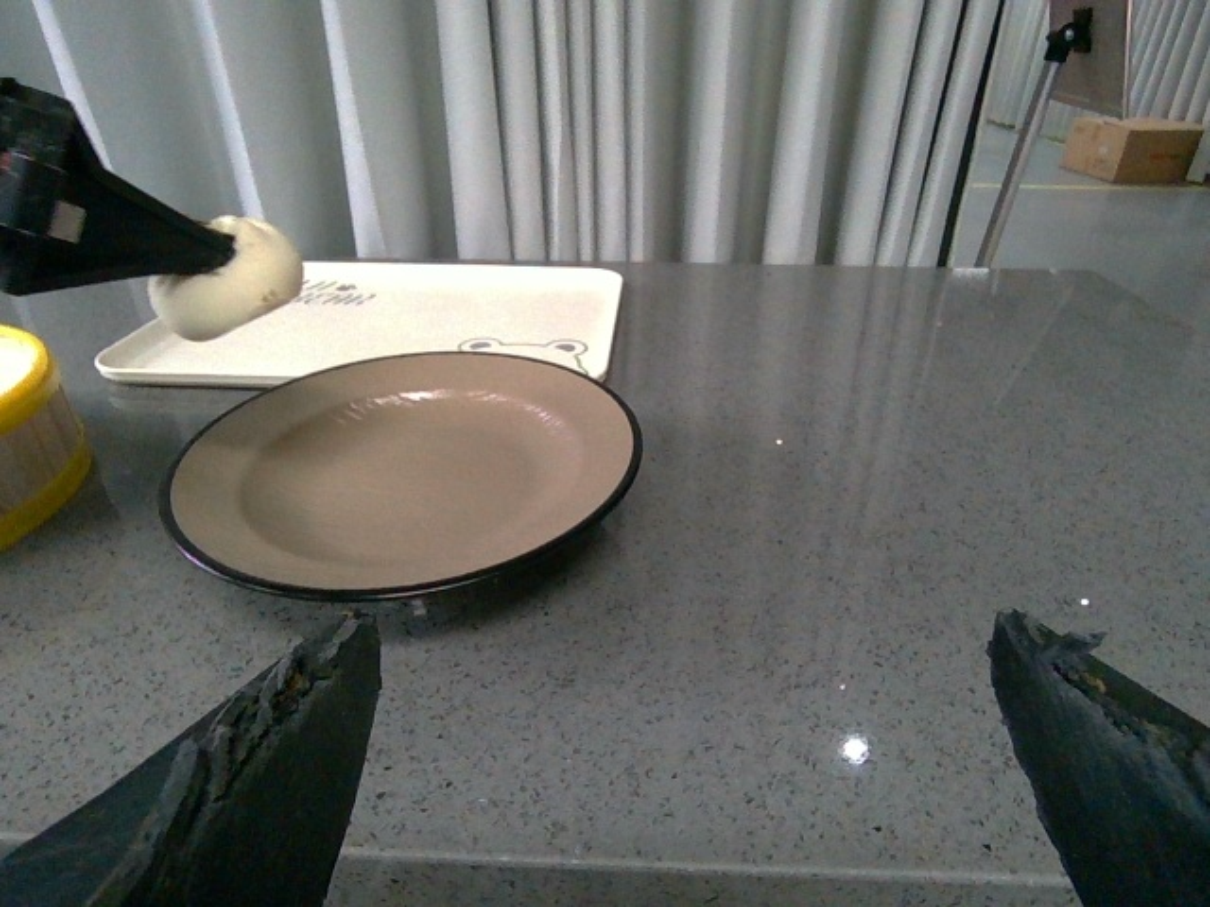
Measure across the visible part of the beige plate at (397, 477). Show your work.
True size ≈ 21.4 cm
Edges: (168, 524), (636, 426)
Size in the image = √((636 - 168)² + (524 - 426)²) = 478 px
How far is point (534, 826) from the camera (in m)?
0.244
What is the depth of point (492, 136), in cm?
74.6
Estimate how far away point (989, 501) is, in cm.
41.4
